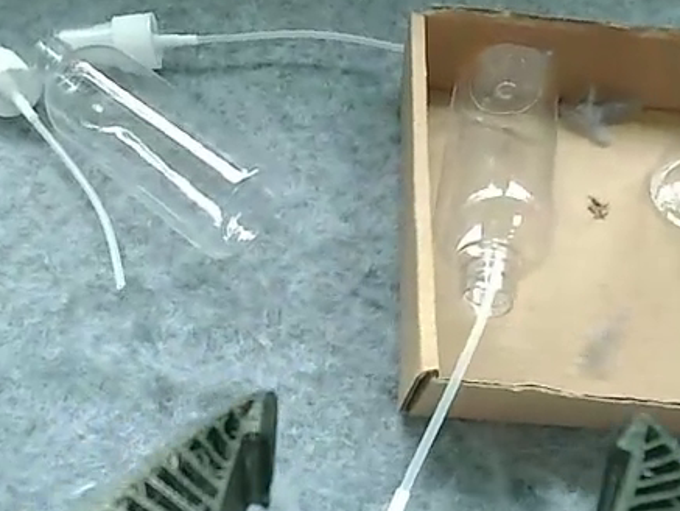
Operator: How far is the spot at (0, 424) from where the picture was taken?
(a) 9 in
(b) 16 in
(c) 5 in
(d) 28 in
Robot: (a)
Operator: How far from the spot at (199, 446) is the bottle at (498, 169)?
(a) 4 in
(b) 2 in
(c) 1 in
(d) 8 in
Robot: (d)
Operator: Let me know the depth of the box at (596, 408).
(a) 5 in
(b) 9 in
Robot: (b)
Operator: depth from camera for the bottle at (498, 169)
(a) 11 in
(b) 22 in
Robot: (a)
